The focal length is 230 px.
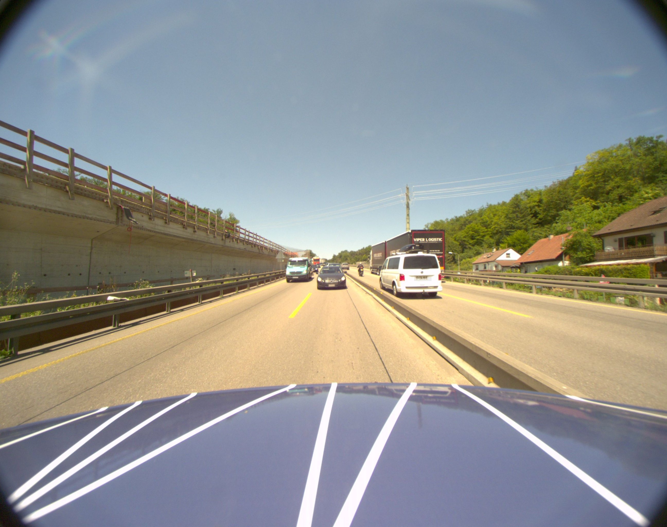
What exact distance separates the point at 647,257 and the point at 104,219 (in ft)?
132

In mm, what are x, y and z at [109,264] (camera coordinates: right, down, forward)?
(-10226, -80, 10625)

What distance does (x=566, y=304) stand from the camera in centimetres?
883

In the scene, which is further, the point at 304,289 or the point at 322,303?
the point at 304,289

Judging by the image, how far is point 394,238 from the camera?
2182cm

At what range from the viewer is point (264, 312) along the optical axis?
854 cm

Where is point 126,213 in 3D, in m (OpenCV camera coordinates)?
(-8.78, -2.19, 9.87)

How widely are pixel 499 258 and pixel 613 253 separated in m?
29.6

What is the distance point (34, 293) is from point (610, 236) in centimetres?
4462

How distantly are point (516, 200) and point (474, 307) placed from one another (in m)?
81.9

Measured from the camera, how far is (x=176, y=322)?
7.36 m

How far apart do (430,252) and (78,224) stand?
13.0m

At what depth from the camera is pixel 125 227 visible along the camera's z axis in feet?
33.6

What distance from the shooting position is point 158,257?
1362cm

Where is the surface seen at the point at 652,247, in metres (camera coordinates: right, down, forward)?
(29.10, -1.72, 21.48)

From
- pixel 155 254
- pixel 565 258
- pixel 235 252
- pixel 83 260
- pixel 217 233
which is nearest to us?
pixel 83 260

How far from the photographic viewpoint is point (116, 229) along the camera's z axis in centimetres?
984

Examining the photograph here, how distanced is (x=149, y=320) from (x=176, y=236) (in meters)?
7.60

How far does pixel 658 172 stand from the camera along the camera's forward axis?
54.1 metres

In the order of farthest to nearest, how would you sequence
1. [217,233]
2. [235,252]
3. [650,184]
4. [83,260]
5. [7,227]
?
[650,184], [235,252], [217,233], [83,260], [7,227]

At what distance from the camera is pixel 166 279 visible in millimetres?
14311

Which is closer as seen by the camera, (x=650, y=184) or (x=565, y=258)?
(x=565, y=258)

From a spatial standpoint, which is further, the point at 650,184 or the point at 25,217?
the point at 650,184
